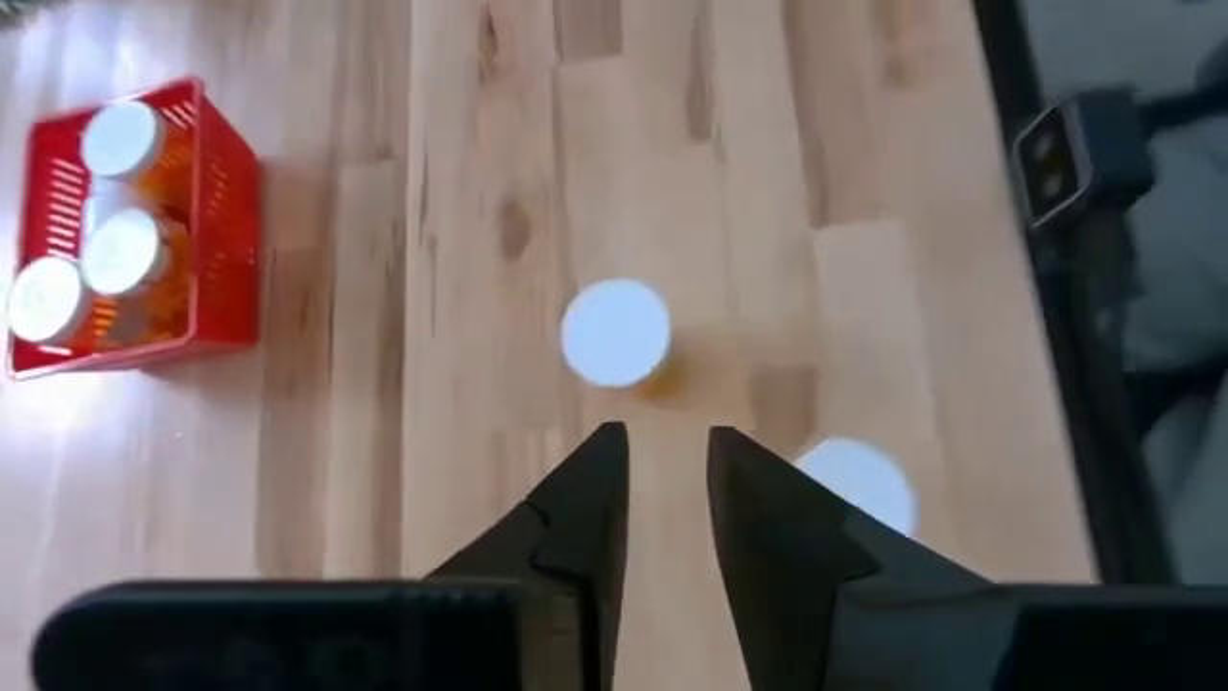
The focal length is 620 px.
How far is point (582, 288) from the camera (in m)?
0.325
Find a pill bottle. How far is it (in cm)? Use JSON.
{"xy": [135, 144], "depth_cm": 31.5}
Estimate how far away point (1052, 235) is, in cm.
27.5
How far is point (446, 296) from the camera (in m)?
0.339
